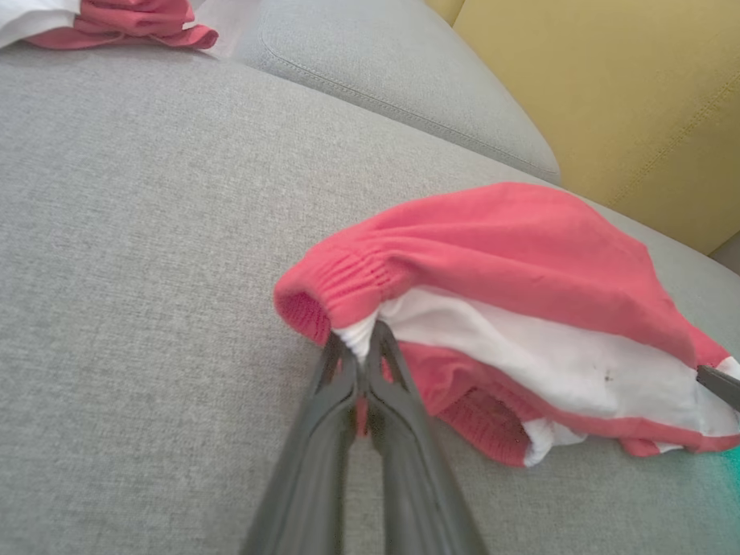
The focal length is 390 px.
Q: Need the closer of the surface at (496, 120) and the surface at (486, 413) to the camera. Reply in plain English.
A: The nearer one is the surface at (486, 413).
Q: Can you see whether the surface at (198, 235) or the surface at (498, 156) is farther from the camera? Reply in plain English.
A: The surface at (498, 156) is the more distant one.
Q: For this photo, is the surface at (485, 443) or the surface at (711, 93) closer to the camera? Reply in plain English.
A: The surface at (485, 443) sits closer.
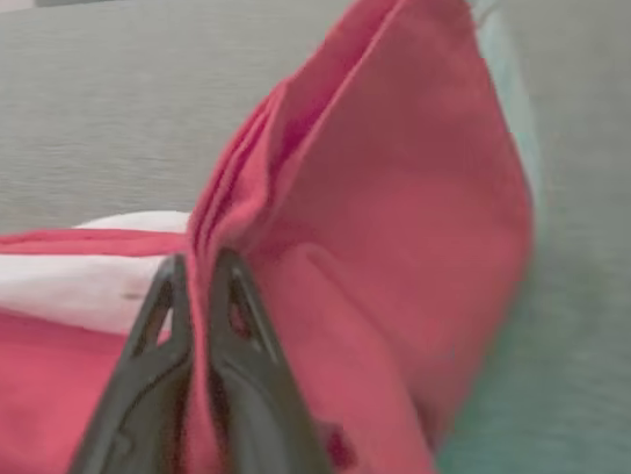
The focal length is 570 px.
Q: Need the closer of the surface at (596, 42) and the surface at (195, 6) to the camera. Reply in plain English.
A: The nearer one is the surface at (596, 42).
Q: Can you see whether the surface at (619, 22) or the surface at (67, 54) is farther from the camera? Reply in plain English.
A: The surface at (67, 54) is the more distant one.
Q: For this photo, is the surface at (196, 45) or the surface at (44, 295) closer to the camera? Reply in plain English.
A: The surface at (44, 295) sits closer.
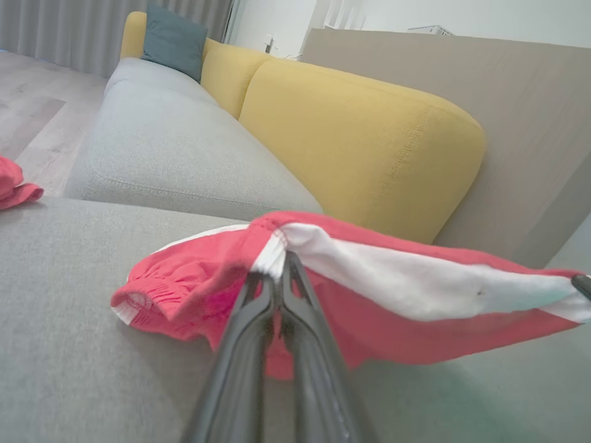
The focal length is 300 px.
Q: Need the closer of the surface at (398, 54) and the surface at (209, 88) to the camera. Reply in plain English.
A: The nearer one is the surface at (398, 54).
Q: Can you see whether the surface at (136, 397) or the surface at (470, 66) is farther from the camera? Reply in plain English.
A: The surface at (470, 66) is the more distant one.
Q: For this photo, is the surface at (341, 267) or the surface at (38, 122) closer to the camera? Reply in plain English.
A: The surface at (341, 267) sits closer.
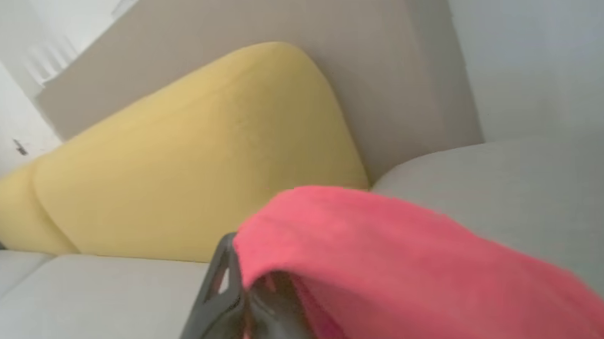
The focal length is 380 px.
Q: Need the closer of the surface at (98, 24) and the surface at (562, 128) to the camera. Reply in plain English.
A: The nearer one is the surface at (562, 128).
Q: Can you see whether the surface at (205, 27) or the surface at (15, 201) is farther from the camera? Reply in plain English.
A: The surface at (15, 201) is the more distant one.
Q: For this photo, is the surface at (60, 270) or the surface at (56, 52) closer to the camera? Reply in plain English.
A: The surface at (60, 270) sits closer.
